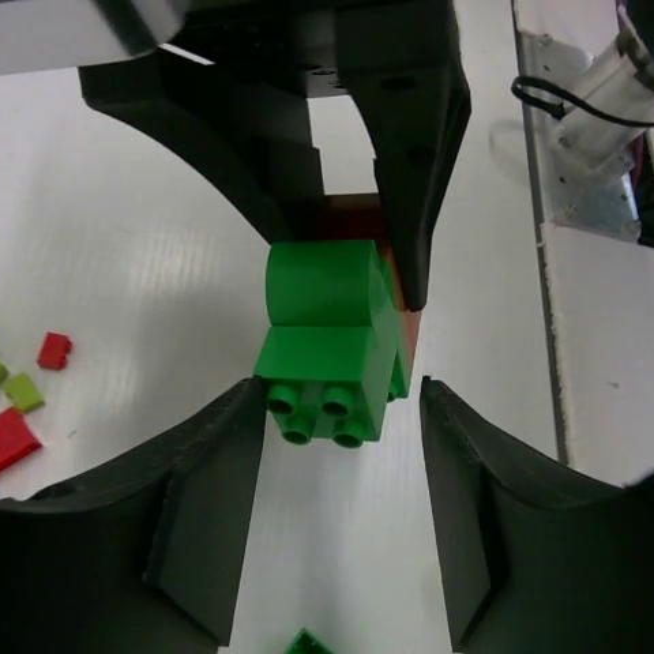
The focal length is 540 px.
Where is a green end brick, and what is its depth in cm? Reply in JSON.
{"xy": [22, 391], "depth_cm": 24.2}
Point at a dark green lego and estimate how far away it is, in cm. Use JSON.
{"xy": [330, 364], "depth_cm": 14.4}
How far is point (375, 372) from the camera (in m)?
0.153
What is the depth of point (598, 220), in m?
0.416
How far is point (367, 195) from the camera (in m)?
0.197
